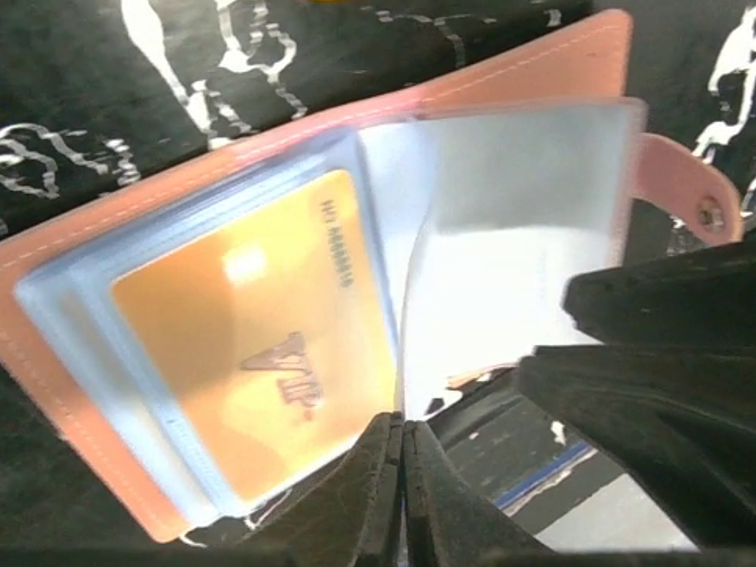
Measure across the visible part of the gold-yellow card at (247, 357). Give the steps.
Physical size ≈ 5.5 cm
Endpoints: (174, 394), (376, 293)
Size in pixels = √((376 - 174)² + (394 - 293)²) = 226 px
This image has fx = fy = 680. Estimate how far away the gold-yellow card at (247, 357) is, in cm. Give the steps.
Distance from the camera = focal length · physical size / size in pixels = 680 · 5.5 / 226 = 16.5 cm
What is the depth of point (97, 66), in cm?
11.6
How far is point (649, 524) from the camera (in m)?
0.456
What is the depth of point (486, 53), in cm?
15.5
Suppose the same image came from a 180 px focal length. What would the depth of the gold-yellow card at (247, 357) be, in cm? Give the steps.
Distance from the camera = focal length · physical size / size in pixels = 180 · 5.5 / 226 = 4.4 cm
